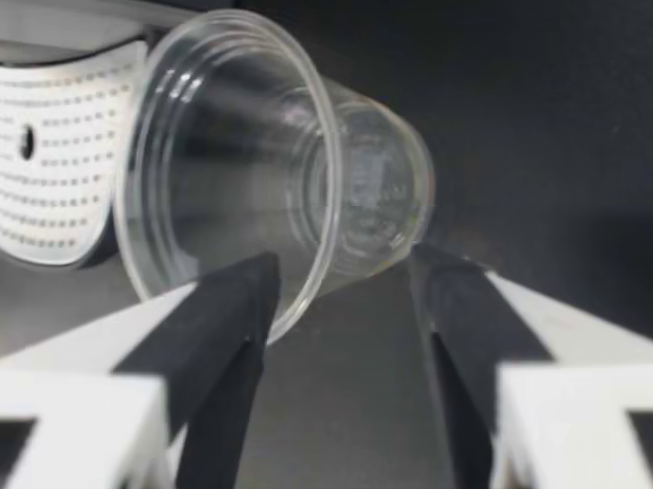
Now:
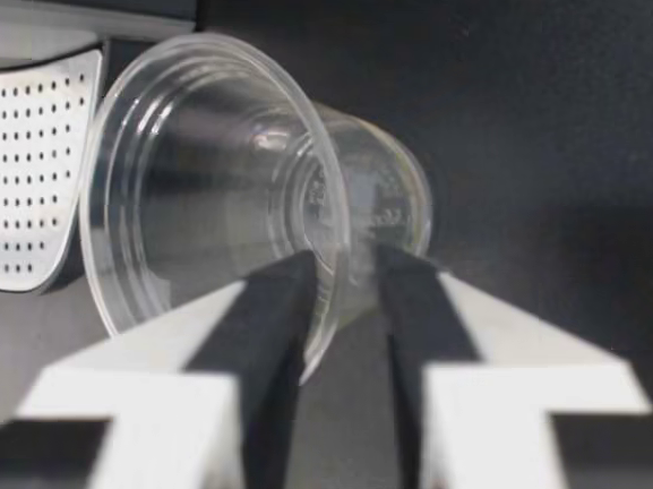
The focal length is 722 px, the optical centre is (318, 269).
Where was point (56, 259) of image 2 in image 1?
[94, 234]
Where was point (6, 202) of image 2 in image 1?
[53, 183]
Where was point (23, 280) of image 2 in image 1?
[64, 254]
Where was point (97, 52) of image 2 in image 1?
[141, 43]
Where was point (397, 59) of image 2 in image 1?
[411, 49]
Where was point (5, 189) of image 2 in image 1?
[53, 171]
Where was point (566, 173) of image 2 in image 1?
[559, 151]
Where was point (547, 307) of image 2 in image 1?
[539, 276]
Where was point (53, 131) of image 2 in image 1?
[99, 116]
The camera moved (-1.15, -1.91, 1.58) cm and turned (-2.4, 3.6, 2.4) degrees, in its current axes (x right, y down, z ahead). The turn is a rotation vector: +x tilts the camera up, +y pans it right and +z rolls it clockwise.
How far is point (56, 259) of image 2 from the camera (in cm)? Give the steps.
Match in image 1: (94, 234)
Lens distortion: small
With the camera's turn undone = (94, 234) rotated by (2.4, -3.6, -2.4) degrees = (41, 213)
Disparity in y = 213 - 259 = -46 px
Pixels from centre = 213 - 269 = -56 px
Depth = (focal length × move down - pixels from centre × move ahead) / disparity = (722 × (-1.91) - (-56) × 1.58) / (-46) = (-1379.02 - (-88.48)) / (-46) = -1290.54 / (-46) = 28.1 cm
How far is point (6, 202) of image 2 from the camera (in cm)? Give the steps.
Match in image 1: (53, 183)
Lens distortion: small
With the camera's turn undone = (53, 183) rotated by (2.4, -3.6, -2.4) degrees = (-6, 162)
Disparity in y = 162 - 202 = -40 px
Pixels from centre = 162 - 269 = -107 px
Depth = (focal length × move down - pixels from centre × move ahead) / disparity = (722 × (-1.91) - (-107) × 1.58) / (-40) = (-1379.02 - (-169.06)) / (-40) = -1209.96 / (-40) = 30.2 cm
